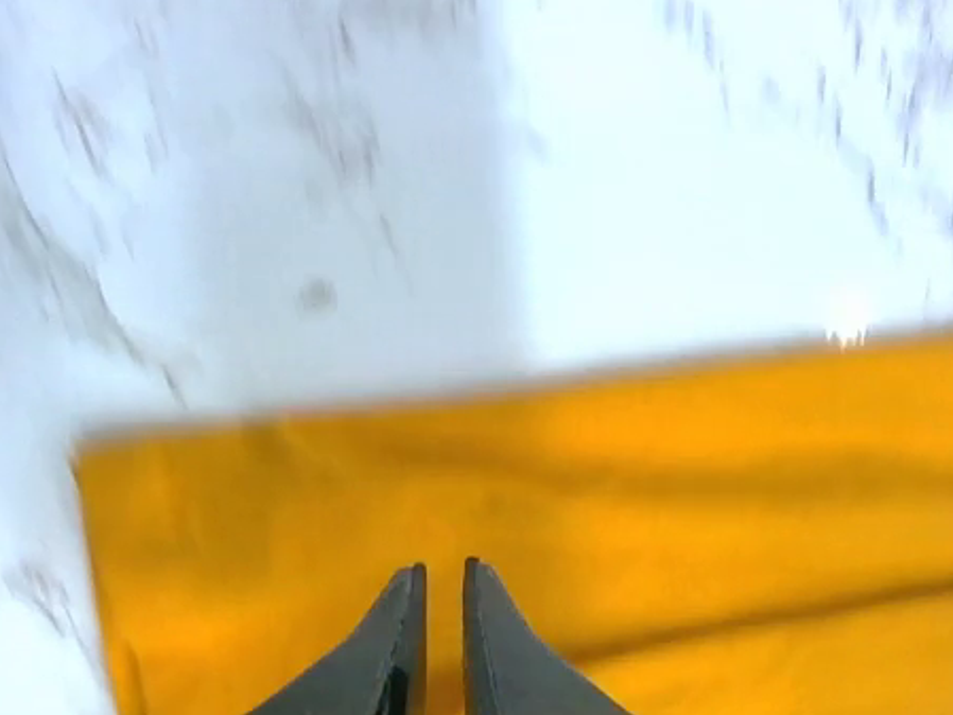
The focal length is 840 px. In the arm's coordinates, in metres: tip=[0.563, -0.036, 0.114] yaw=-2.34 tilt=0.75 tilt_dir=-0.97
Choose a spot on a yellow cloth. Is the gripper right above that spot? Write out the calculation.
Yellow cloth: pixel (818, 546)
Where the gripper would land: (386, 491)
Error right in the image ≈ 0.141 m
Error up in the image ≈ -0.024 m
Image right, in the arm's axes = (cos(yaw), sin(yaw)) = (cos(-2.34), sin(-2.34)) = (-0.696, -0.718)
Image up, in the arm's axes = (-sin(yaw), cos(yaw)) = (0.718, -0.696)
Move = error right · image right + error up · image up = 0.141 · (-0.696, -0.718) + (-0.024) · (0.718, -0.696) = (-0.115, -0.085) m
New position = tip + move = (0.563, -0.036) + (-0.115, -0.085) = (0.448, -0.121) m
Length of the move = √((-0.115)² + (-0.085)²) = 0.143 m
Lined up (within 0.02 m)? 0.143 ≥ 0.02, so no
